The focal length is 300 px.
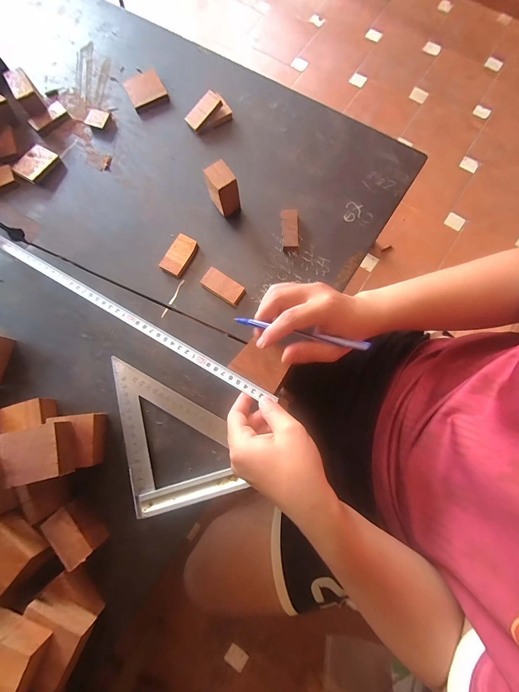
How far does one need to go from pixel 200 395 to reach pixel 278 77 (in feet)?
6.335

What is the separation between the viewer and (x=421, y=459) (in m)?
0.351

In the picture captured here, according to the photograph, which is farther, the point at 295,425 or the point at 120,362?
the point at 120,362

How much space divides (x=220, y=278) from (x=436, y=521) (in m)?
0.372

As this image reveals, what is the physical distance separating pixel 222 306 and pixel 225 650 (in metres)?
1.278

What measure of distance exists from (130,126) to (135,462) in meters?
0.485

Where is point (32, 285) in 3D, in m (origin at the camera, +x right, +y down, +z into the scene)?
(-0.308, -0.083, 0.404)

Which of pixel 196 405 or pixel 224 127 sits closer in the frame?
pixel 196 405

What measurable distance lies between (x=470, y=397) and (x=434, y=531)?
148 millimetres

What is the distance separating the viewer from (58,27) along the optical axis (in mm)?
501

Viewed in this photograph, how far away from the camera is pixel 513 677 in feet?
0.732

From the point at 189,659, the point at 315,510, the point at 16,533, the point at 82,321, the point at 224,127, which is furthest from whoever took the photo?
the point at 189,659

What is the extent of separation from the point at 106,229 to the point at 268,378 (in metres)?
0.311

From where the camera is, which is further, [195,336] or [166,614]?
[166,614]

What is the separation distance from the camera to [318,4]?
1.704 m

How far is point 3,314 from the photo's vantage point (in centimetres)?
39.5

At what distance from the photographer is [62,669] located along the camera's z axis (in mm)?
262

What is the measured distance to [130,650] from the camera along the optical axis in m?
0.949

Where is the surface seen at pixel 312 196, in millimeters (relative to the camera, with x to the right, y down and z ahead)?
(75, -210, 418)

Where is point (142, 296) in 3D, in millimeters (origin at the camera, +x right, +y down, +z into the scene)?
(-156, -66, 396)

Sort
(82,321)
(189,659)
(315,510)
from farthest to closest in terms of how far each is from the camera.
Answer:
(189,659) → (82,321) → (315,510)

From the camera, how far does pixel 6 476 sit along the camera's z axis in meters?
0.299

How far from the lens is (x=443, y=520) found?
0.309 meters
